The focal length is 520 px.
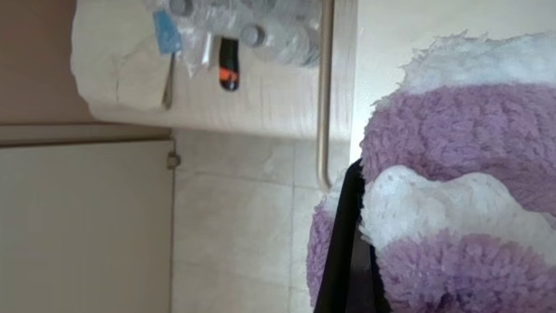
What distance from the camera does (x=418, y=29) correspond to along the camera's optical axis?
1.481 ft

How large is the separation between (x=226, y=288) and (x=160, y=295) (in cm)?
22.5

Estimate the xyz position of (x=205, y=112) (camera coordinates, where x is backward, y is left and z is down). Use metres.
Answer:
(-1.148, 0.148, -0.092)

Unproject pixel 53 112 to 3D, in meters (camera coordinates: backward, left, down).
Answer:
(-1.380, 0.540, -0.104)

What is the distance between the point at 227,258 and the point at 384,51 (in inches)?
49.46

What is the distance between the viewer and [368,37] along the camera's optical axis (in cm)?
47.6

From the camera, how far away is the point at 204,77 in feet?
3.75

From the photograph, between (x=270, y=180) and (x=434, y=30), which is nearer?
(x=434, y=30)

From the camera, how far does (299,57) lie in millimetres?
915

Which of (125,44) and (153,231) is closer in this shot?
(125,44)

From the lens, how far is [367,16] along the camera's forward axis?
476 millimetres

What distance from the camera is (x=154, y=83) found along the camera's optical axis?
3.775 feet

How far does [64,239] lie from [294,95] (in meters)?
0.78

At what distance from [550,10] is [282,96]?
2.232 feet

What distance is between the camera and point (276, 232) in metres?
1.53

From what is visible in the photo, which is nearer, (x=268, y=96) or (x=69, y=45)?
(x=268, y=96)

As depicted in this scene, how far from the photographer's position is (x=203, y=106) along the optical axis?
1151 millimetres
